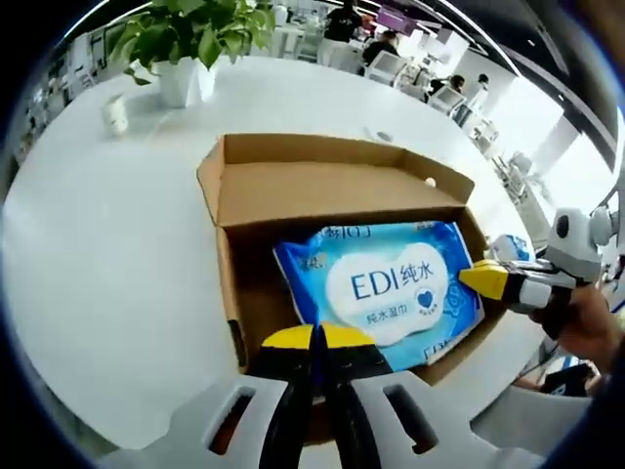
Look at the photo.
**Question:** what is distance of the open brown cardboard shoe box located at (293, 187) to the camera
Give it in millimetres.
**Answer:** Around 194 millimetres.

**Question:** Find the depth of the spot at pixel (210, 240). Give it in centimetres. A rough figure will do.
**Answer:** 21 centimetres or so.

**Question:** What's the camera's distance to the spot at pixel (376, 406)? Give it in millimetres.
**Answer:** I'd say 43 millimetres.

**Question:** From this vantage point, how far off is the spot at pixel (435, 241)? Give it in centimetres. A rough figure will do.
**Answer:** 17 centimetres.

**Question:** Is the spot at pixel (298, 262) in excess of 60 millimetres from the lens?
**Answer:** yes

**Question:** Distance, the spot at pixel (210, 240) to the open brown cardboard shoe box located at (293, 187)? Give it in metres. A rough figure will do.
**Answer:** Somewhere around 0.11 metres.

